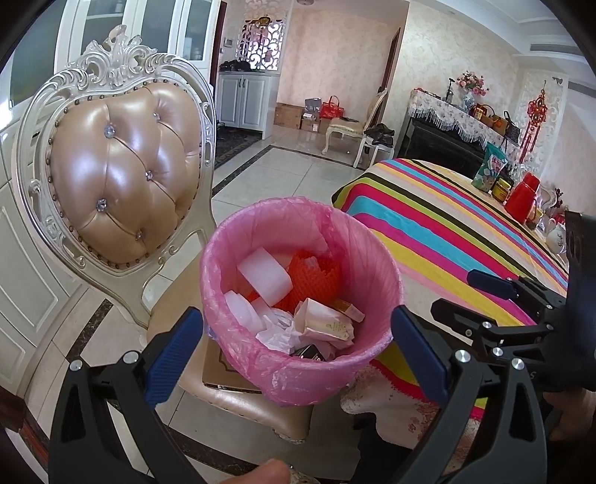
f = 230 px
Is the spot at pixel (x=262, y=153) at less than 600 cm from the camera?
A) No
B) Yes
B
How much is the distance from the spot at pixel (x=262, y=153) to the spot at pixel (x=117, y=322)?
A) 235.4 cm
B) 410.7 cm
A
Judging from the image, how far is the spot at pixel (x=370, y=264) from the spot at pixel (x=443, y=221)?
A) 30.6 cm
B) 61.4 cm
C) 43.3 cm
A
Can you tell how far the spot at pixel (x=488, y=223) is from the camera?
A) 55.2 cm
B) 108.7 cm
A
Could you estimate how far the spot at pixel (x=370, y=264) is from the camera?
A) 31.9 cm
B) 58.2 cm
A
